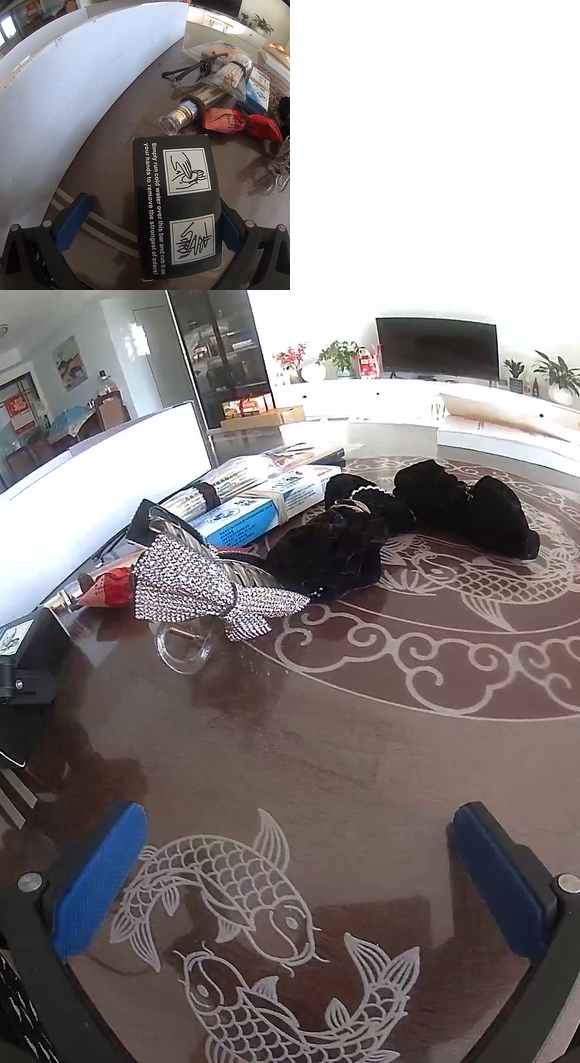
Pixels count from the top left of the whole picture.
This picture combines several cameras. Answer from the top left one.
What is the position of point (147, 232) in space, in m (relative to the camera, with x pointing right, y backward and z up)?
(0.001, -0.070, -0.052)

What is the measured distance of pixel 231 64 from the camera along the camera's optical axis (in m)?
0.162

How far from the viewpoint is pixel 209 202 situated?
0.252 ft

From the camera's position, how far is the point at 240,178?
128mm

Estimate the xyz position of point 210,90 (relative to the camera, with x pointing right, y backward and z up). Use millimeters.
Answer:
(90, -166, 78)

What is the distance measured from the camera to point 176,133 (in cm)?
14.6

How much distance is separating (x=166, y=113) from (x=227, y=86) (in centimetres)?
9.5

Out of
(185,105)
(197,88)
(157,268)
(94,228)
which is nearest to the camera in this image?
(157,268)

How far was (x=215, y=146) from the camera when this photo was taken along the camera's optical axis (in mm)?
145

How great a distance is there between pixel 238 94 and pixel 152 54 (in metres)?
0.146

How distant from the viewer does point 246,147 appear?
14.3 centimetres

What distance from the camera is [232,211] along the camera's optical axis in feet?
0.236

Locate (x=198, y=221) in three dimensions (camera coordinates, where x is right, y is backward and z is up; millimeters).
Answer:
(34, -71, -48)

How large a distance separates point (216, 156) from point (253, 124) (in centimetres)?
6.9

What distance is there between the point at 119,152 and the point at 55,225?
98 millimetres

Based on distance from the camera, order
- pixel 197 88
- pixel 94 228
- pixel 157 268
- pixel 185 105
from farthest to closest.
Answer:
1. pixel 197 88
2. pixel 185 105
3. pixel 94 228
4. pixel 157 268

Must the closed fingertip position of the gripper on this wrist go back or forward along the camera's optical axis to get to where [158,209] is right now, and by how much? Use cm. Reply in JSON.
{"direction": "back", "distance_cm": 5.1}

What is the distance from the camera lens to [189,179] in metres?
0.084

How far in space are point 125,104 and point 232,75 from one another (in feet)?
0.519

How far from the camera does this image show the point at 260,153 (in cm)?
13.9

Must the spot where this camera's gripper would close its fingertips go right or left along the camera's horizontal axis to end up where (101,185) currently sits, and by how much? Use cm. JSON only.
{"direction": "left", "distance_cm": 4.6}

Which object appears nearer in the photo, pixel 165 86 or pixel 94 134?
pixel 94 134

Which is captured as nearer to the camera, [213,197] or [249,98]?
[213,197]

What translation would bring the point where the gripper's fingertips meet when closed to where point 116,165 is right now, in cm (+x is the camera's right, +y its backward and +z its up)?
(-3.1, -1.1, 2.3)

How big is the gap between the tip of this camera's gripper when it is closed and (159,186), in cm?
4.9

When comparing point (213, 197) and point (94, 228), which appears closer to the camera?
point (213, 197)

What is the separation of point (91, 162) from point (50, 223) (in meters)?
0.086
